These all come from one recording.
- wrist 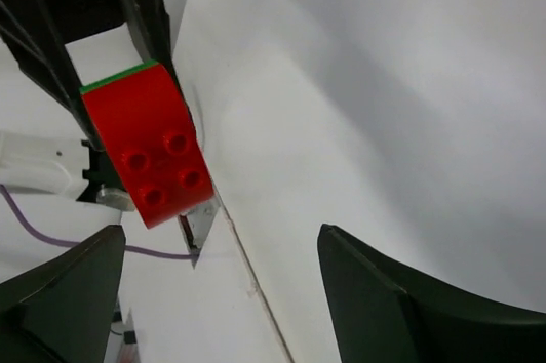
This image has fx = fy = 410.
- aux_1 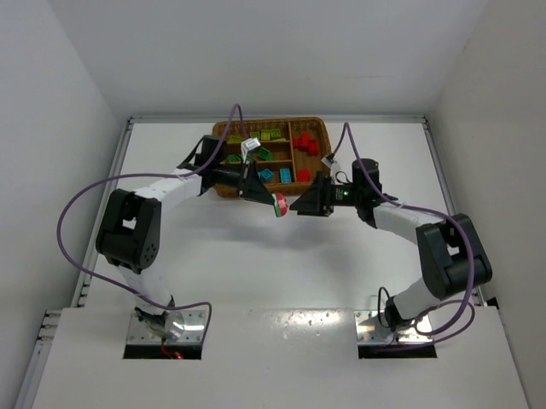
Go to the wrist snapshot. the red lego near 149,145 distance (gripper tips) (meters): 0.041
